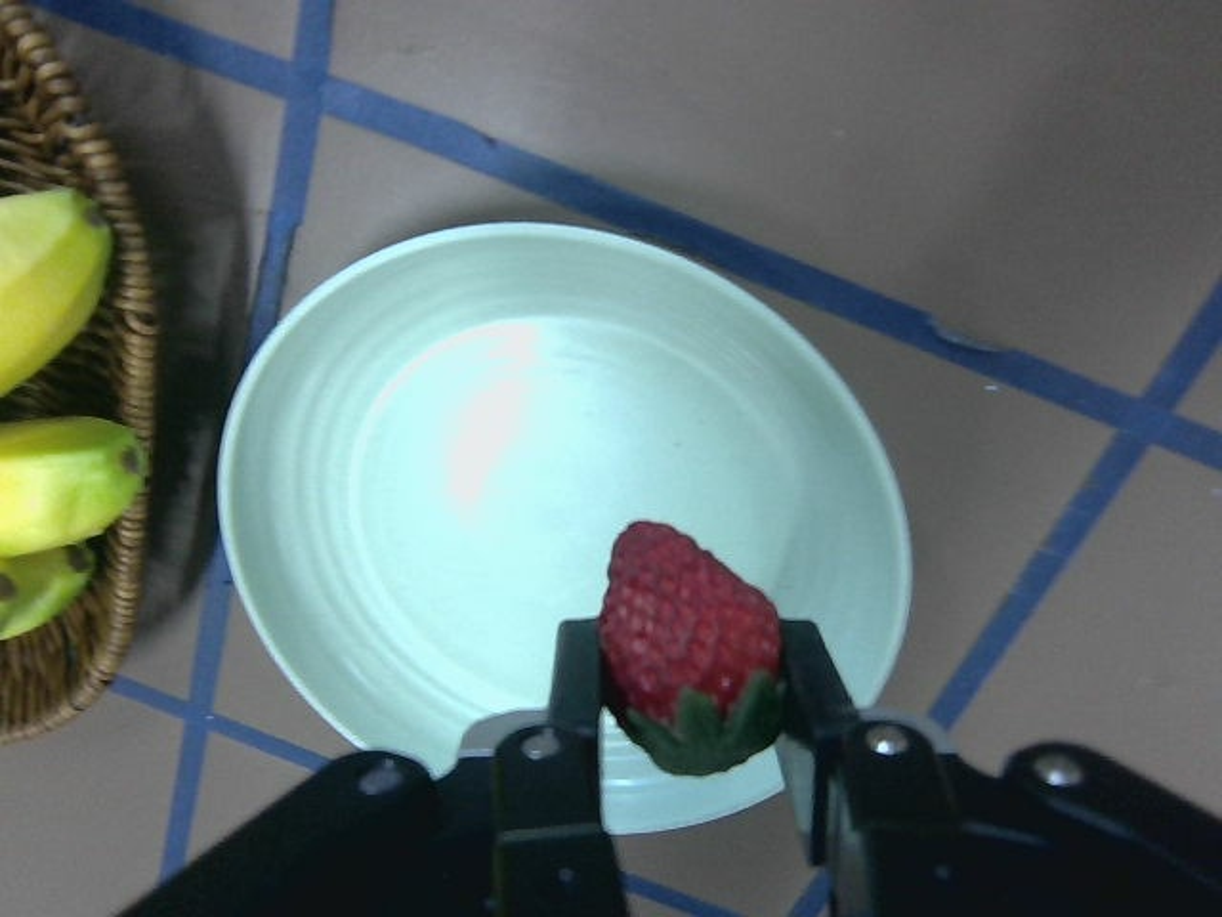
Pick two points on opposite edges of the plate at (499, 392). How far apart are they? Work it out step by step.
Actual size ≈ 18.5 cm
Edges: (225, 538), (871, 431)
Size in pixels = √((871 - 225)² + (538 - 431)²) = 655 px
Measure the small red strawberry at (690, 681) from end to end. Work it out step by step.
Actual size ≈ 3.8 cm
Edges: (690, 537), (690, 774)
Size in pixels = 774 - 537 = 237 px
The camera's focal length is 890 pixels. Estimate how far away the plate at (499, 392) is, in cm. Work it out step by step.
Distance from the camera = focal length · actual size / size in pixels = 890 · 18.5 / 655 = 25.1 cm
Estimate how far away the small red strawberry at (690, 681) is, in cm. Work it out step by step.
Distance from the camera = focal length · actual size / size in pixels = 890 · 3.8 / 237 = 14.3 cm
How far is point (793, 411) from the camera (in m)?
0.23
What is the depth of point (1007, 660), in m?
0.28
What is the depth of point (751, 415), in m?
0.24
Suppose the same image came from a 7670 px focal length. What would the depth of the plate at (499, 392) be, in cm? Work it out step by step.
Distance from the camera = focal length · actual size / size in pixels = 7670 · 18.5 / 655 = 216.6 cm
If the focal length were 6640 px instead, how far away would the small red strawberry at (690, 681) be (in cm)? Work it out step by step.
Distance from the camera = focal length · actual size / size in pixels = 6640 · 3.8 / 237 = 106.5 cm
